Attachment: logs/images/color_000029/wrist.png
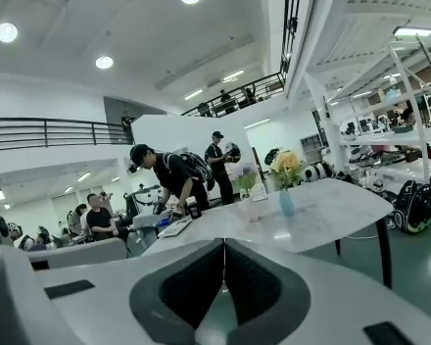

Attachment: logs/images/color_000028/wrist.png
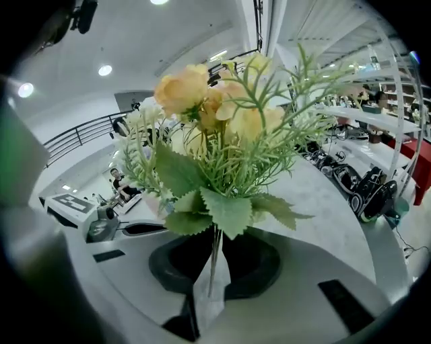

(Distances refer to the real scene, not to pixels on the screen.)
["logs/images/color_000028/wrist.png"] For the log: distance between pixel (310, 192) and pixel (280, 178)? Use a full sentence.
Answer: The estimated distance from pixel (280, 178) to pixel (310, 192) is 0.1 metres.
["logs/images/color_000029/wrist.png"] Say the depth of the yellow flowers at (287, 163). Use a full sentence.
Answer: Measured from the camera, the yellow flowers at (287, 163) are 0.6 metres away.
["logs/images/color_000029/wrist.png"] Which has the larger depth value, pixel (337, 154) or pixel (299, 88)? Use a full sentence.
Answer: Between pixel (337, 154) and pixel (299, 88), the more distant from the lens is pixel (299, 88).
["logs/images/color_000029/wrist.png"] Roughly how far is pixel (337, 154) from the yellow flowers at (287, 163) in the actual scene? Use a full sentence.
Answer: Between pixel (337, 154) and the yellow flowers at (287, 163), the distance is 2.9 metres.
